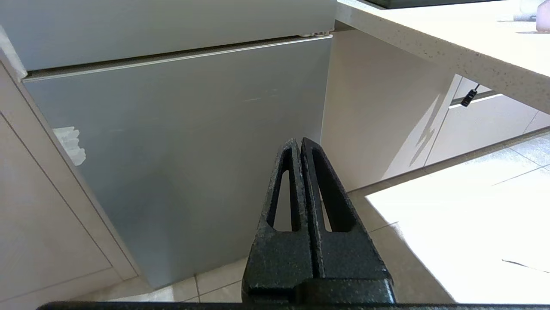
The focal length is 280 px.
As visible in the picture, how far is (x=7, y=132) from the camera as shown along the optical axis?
599 mm

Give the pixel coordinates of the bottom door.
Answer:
[180,163]

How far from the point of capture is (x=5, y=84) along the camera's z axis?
1.809 ft

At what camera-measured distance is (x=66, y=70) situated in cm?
51.7
